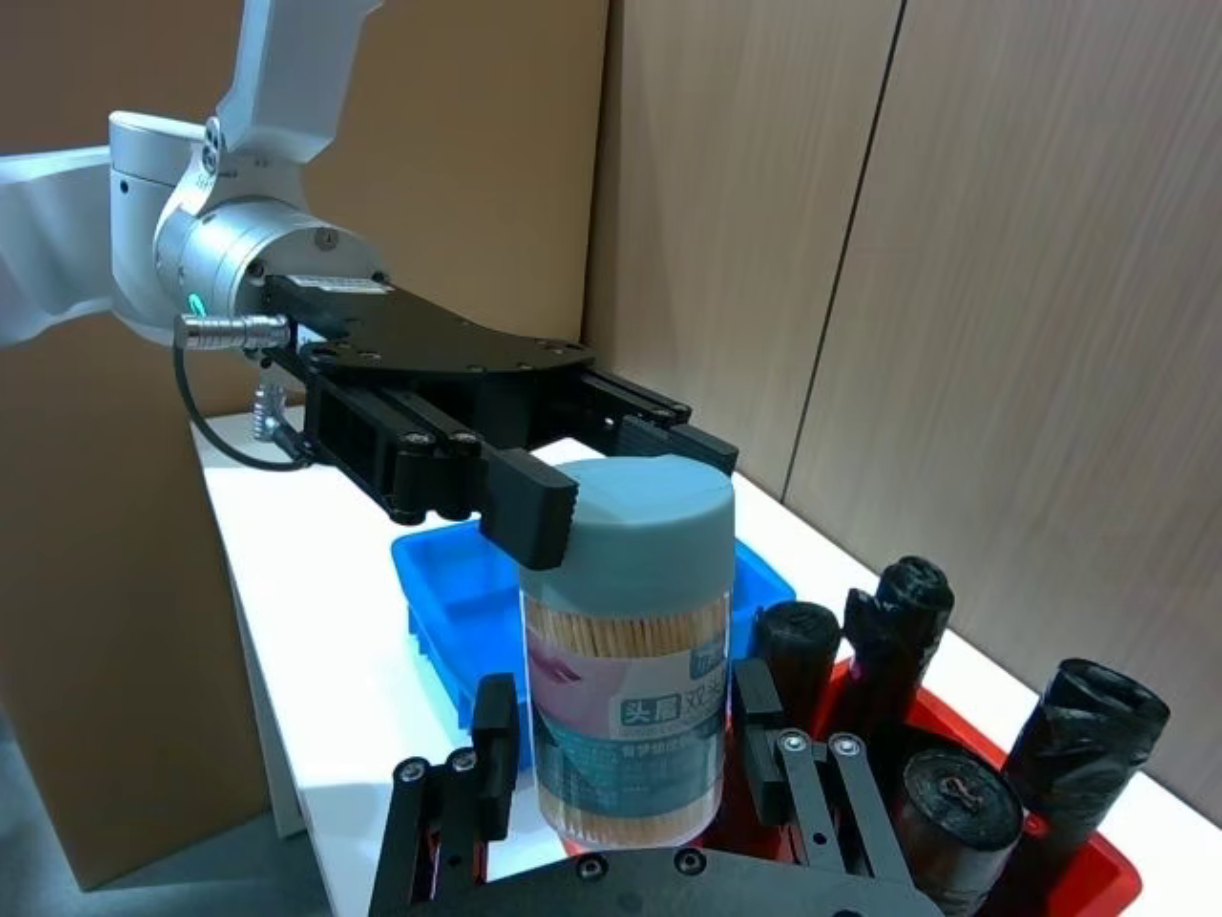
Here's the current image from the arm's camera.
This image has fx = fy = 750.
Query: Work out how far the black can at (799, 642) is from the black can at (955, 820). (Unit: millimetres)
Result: 96
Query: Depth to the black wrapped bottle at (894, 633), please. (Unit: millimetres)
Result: 403
